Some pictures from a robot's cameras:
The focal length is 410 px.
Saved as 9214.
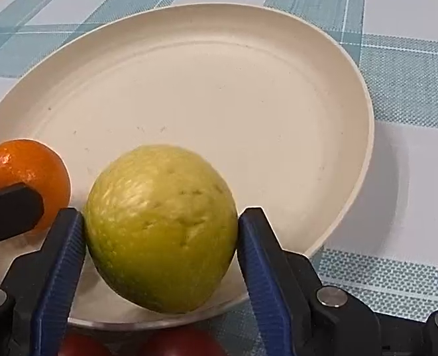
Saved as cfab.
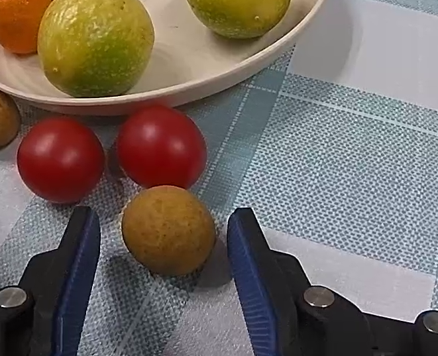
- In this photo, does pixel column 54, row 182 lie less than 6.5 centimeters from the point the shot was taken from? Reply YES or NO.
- NO
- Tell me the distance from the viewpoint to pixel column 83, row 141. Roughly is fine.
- 14 centimeters
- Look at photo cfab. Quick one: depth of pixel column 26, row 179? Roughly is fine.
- 14 centimeters
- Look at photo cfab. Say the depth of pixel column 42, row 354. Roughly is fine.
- 7 centimeters
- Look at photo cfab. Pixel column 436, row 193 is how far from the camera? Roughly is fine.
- 15 centimeters
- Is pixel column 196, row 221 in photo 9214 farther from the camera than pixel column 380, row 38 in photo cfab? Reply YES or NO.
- NO
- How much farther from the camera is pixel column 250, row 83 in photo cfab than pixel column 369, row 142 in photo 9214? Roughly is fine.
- 3 centimeters
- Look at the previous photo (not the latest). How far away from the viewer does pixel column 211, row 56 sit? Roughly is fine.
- 25 centimeters
